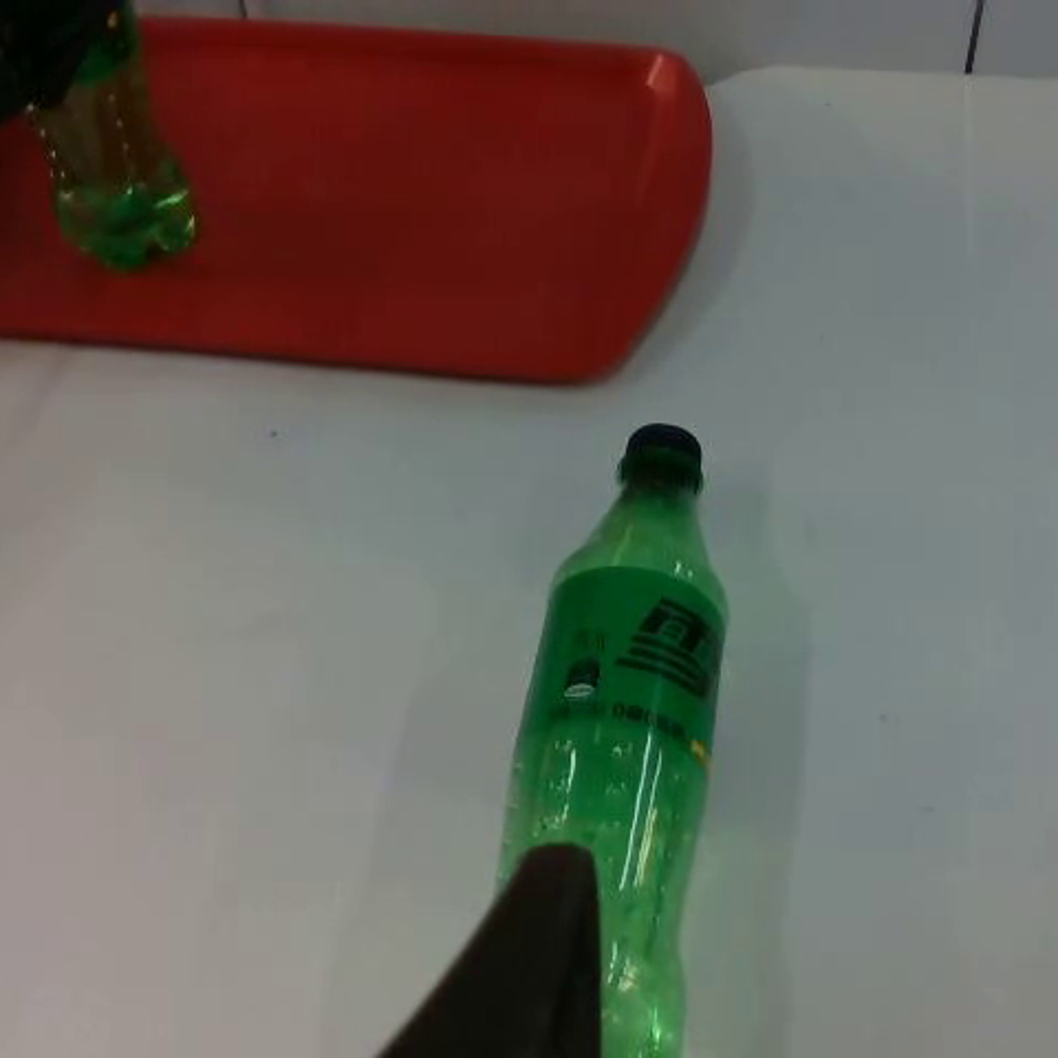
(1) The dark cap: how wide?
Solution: Around 27mm
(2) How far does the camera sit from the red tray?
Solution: Around 650mm
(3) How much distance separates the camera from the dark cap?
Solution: Around 483mm
